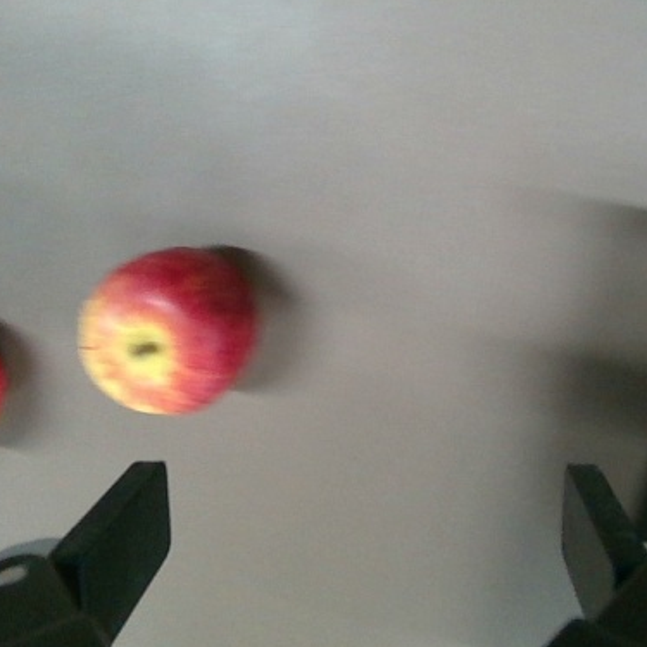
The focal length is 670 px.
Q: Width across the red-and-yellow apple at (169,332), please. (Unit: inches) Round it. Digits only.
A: 3
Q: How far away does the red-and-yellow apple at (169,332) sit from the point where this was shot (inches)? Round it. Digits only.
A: 11
